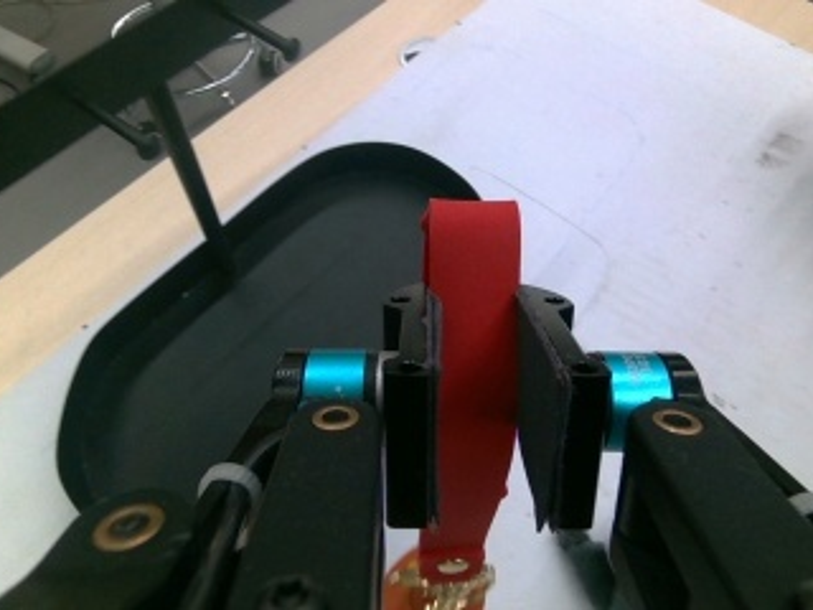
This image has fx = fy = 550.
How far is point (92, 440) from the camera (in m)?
0.307
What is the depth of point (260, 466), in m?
0.070
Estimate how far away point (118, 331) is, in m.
0.323
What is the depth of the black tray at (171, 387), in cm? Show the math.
True span ≈ 29.8 cm
Edge pixels: (64, 482), (446, 166)
Apparent span = √((446 - 64)² + (482 - 166)²) = 496 px
Depth = focal length · true span / apparent span = 550 · 29.8 / 496 = 33.0 cm
